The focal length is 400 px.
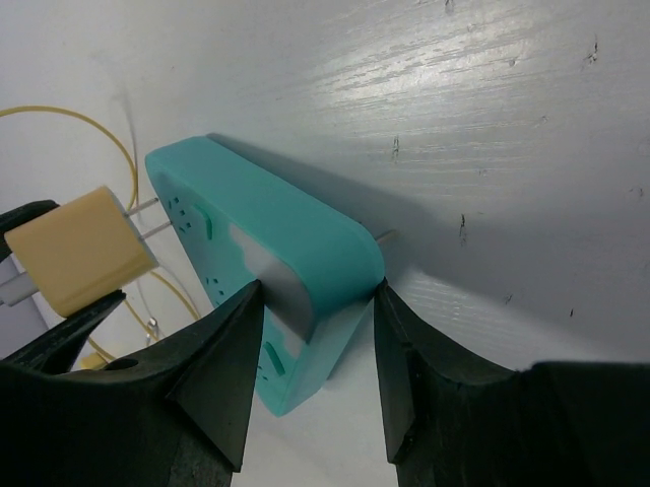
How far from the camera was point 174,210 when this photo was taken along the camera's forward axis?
0.187 m

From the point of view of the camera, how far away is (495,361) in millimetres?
150

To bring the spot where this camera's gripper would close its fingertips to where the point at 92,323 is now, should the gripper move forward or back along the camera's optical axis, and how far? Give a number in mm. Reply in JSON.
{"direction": "forward", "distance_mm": 22}

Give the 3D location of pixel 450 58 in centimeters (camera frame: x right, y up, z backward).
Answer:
(3.5, 5.4, -11.7)

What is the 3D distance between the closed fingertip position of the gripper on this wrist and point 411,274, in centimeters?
3.8

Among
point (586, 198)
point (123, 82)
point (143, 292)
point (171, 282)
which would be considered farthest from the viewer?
point (143, 292)

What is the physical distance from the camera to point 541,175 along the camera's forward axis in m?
0.114

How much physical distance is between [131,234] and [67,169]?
0.243 metres

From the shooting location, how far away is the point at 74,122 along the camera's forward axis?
0.982ft

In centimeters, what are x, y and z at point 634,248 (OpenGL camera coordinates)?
(8.2, -0.2, -10.7)

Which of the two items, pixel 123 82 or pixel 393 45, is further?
pixel 123 82

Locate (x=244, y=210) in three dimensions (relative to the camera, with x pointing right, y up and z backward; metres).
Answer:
(-0.032, 0.011, -0.146)

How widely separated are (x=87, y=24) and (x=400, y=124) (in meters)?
0.214

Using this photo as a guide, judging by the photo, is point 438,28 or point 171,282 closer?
point 438,28

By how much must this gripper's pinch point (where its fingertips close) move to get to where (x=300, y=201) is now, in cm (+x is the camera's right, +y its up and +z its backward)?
(-0.7, 3.3, 0.0)

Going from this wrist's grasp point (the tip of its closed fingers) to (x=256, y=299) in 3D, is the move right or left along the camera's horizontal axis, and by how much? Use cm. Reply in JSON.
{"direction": "left", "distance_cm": 2.0}

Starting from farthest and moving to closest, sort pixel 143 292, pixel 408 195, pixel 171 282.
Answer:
1. pixel 143 292
2. pixel 171 282
3. pixel 408 195

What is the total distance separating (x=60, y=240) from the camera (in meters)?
0.157

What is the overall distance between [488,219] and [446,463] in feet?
0.284

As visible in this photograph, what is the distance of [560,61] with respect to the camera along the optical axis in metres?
0.101

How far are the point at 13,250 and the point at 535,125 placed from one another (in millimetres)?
189

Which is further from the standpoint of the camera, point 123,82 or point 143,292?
point 143,292

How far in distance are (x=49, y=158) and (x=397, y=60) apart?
0.370 m

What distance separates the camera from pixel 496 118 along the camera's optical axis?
11.6cm

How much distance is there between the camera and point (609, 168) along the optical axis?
0.104 meters

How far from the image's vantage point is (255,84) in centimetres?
16.9

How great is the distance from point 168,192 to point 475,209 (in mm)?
133
